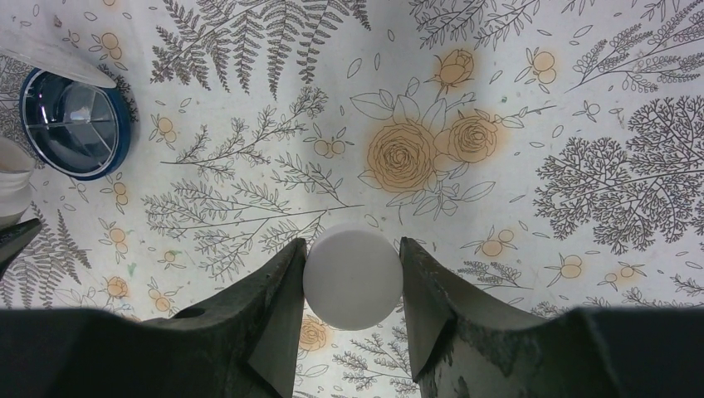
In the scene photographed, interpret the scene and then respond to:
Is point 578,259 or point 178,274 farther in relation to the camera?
point 178,274

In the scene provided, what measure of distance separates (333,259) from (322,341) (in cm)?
14.5

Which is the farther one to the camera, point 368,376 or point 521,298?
point 368,376

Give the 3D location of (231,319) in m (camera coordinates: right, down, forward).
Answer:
(-0.023, 0.022, 0.067)

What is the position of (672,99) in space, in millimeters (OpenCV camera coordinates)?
(161, -53, 181)

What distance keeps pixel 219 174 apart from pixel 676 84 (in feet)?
0.853

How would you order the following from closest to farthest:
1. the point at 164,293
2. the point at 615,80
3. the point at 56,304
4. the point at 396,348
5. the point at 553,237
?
the point at 615,80, the point at 553,237, the point at 396,348, the point at 164,293, the point at 56,304

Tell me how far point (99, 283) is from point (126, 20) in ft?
0.634

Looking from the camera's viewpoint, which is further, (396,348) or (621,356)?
(396,348)

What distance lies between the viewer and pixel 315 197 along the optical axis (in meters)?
0.227

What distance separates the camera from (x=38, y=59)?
21.7cm

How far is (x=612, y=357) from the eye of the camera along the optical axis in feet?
0.104

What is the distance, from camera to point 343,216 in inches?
8.96

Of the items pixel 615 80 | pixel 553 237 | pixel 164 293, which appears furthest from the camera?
pixel 164 293

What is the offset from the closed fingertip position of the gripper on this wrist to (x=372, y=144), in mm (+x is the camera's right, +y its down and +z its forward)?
(11, -53, 63)

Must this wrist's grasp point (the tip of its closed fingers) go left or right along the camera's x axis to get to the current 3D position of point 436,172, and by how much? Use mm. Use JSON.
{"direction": "right", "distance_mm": 48}

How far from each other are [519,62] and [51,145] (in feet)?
0.963

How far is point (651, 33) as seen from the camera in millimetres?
175

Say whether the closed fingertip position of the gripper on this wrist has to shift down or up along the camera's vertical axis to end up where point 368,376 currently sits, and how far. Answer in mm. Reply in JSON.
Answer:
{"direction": "down", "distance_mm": 106}

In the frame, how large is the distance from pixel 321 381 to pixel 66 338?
26.1 cm

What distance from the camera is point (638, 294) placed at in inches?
8.24

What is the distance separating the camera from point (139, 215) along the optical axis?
25.3 centimetres

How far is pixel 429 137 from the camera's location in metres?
0.206

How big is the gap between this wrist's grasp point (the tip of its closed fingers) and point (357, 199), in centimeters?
7.7

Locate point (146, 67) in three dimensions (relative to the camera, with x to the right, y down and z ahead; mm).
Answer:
(-131, -85, 224)

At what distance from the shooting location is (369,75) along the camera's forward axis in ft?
0.666

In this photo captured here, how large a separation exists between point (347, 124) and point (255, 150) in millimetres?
61
